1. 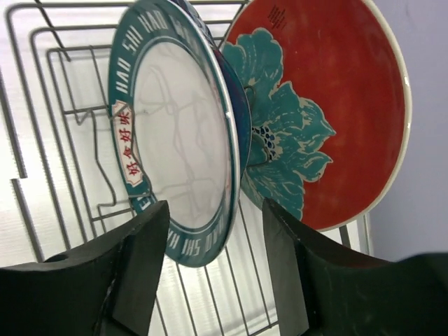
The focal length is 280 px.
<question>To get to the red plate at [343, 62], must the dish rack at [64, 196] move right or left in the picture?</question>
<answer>right</answer>
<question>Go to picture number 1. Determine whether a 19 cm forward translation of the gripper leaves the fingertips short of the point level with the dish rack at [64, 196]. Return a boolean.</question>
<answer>False</answer>
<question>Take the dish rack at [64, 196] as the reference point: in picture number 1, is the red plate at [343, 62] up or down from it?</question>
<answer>up</answer>
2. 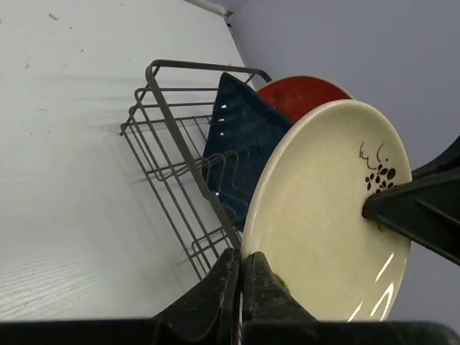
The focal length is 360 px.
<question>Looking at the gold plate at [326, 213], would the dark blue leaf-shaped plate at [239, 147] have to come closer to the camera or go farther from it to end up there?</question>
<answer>closer</answer>
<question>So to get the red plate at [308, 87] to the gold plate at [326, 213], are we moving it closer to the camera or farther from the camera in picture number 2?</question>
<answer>closer</answer>
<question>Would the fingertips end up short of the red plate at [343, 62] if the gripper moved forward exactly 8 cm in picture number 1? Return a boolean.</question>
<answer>True</answer>
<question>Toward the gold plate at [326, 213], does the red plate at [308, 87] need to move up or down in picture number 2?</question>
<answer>down</answer>
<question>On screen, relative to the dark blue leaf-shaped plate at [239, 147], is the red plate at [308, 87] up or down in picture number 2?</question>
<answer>up</answer>
